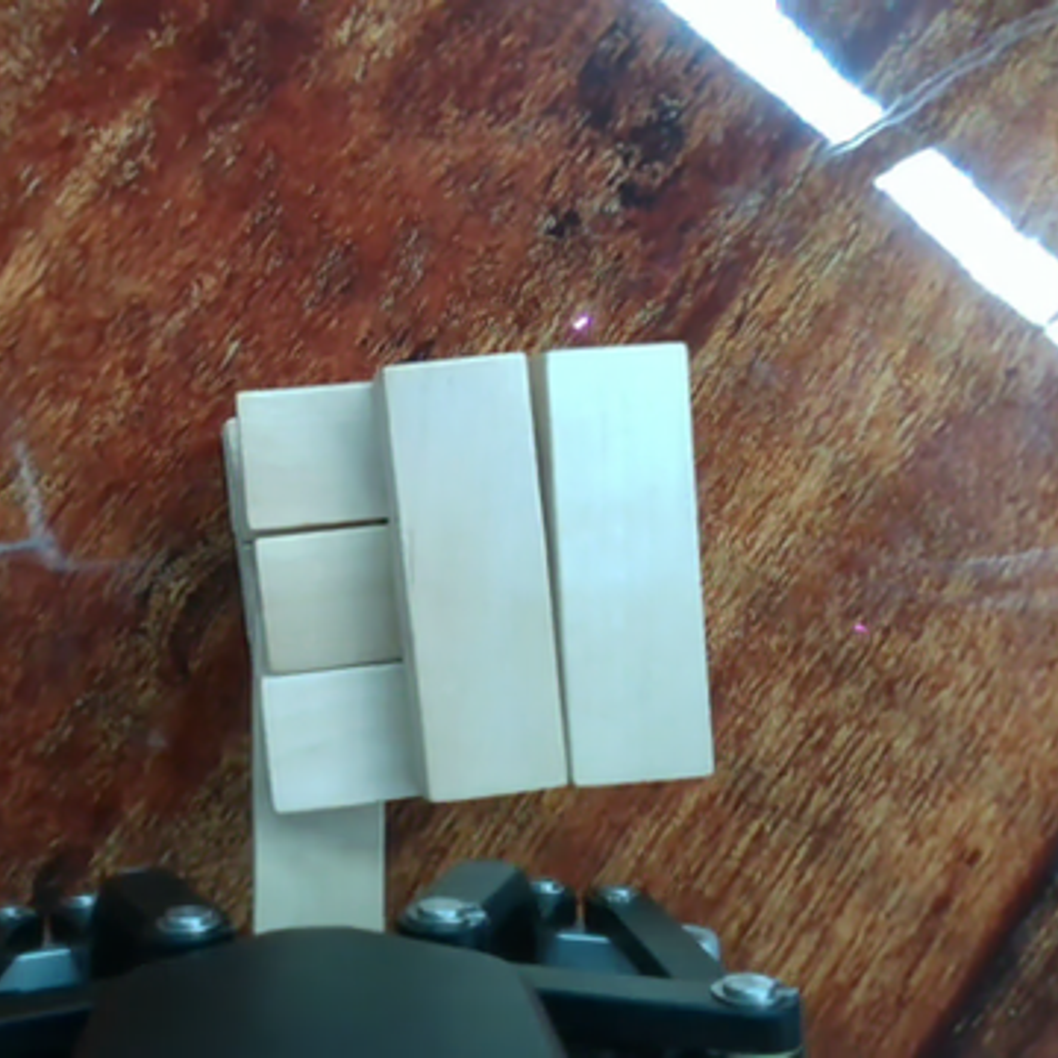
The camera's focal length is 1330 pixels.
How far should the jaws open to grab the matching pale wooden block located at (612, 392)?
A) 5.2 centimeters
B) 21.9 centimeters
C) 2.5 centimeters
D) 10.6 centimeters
C)
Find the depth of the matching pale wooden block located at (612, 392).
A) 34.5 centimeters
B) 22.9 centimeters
B)
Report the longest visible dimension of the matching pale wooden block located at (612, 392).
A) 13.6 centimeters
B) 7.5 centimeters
B)
